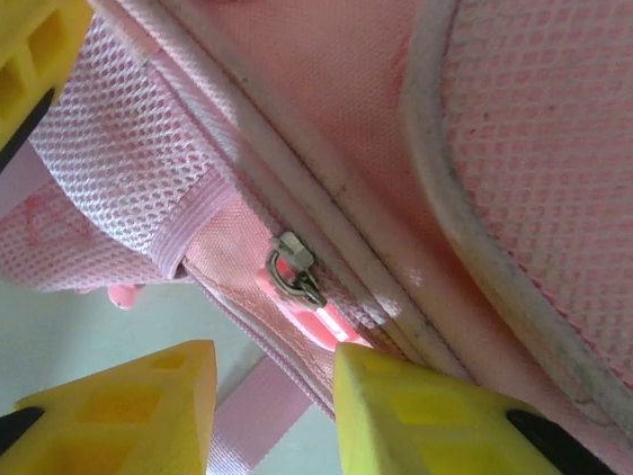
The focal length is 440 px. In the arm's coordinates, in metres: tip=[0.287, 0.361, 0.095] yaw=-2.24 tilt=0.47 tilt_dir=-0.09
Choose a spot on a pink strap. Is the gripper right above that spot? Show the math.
Pink strap: at (266, 404)
Spot straight below the gripper: (299, 327)
Gap right in the picture ≈ -0.025 m
Gap up in the picture ≈ -0.054 m
Picture right, in the arm's axes = (cos(yaw), sin(yaw)) = (cos(-2.24), sin(-2.24)) = (-0.620, -0.784)
Picture up, in the arm's axes = (-sin(yaw), cos(yaw)) = (0.784, -0.620)
Move = gap right * picture right + gap up * picture up = -0.025 * (-0.620, -0.784) + (-0.054) * (0.784, -0.620) = (-0.027, 0.053) m
Target = tip + move = (0.287, 0.361) + (-0.027, 0.053) = (0.260, 0.414) m
Length of the move = sqrt((-0.027)^2 + 0.053^2) = 0.059 m
Lined up (within 0.02 m)? 0.059 >= 0.02, so no
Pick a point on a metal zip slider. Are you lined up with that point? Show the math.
Metal zip slider: at (288, 249)
Spot straight below the gripper: (299, 327)
Gap right in the picture ≈ 0.003 m
Gap up in the picture ≈ 0.025 m
Picture right, in the arm's axes = (cos(yaw), sin(yaw)) = (cos(-2.24), sin(-2.24)) = (-0.620, -0.784)
Picture up, in the arm's axes = (-sin(yaw), cos(yaw)) = (0.784, -0.620)
Move = gap right * picture right + gap up * picture up = 0.003 * (-0.620, -0.784) + 0.025 * (0.784, -0.620) = (0.018, -0.018) m
Target = tip + move = (0.287, 0.361) + (0.018, -0.018) = (0.305, 0.343) m
Length of the move = sqrt(0.018^2 + (-0.018)^2) = 0.025 m
Lined up (within 0.02 m)? 0.025 >= 0.02, so no
